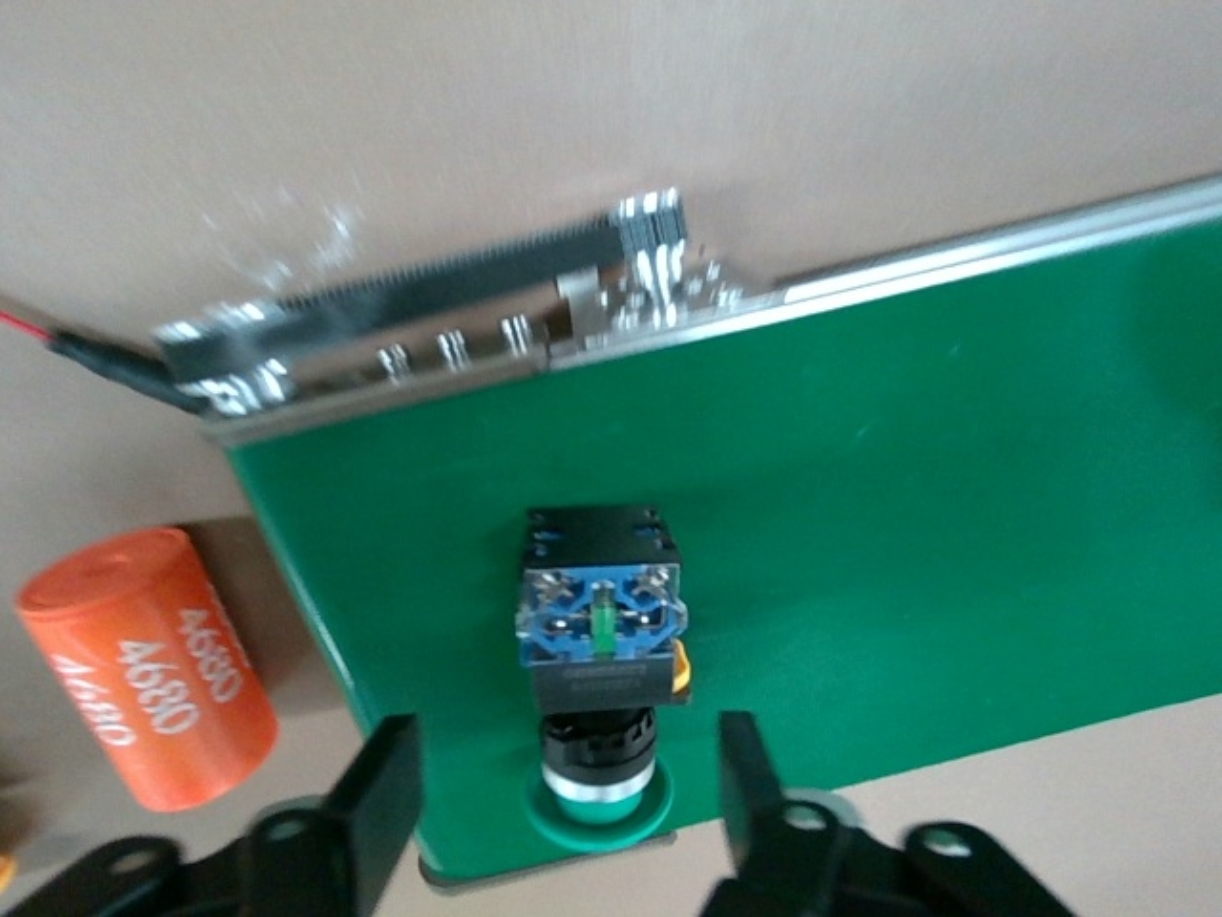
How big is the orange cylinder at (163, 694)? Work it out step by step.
Real size ≈ 9.0 cm
Edge pixels: (90, 547), (215, 797)
Apparent size = sqrt((215 - 90)^2 + (797 - 547)^2) = 280 px
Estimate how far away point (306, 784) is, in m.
0.296
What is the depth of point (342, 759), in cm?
29.3
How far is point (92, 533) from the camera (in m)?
0.243
